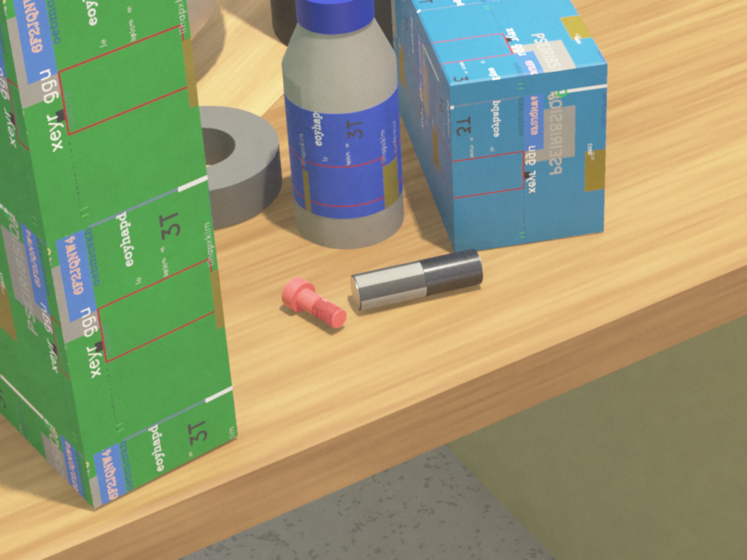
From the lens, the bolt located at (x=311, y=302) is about 750 millimeters away.
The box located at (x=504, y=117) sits 753 millimeters from the camera.
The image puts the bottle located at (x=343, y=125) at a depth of 759 millimeters.
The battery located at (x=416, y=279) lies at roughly 755 millimeters from the camera.
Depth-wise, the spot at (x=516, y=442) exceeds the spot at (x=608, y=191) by 1081 millimeters.
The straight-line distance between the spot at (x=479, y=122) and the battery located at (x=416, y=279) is 65 millimeters.
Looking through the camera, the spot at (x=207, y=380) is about 678 millimeters away.
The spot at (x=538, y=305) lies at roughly 756 millimeters from the camera.
